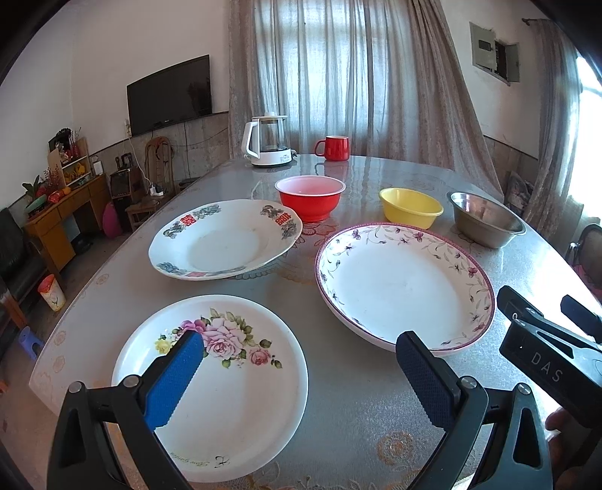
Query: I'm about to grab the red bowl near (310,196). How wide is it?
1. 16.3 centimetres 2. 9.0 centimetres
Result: 2. 9.0 centimetres
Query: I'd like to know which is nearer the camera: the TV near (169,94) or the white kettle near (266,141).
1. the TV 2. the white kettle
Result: 2. the white kettle
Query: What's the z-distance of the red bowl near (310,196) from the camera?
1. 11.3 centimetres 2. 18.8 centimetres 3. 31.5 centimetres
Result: 3. 31.5 centimetres
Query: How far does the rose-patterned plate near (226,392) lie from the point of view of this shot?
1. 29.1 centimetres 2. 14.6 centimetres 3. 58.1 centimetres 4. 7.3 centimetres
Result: 2. 14.6 centimetres
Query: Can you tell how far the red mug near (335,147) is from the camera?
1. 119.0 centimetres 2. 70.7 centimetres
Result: 2. 70.7 centimetres
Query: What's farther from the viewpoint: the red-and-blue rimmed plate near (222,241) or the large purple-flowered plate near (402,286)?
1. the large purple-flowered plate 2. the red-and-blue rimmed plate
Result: 2. the red-and-blue rimmed plate
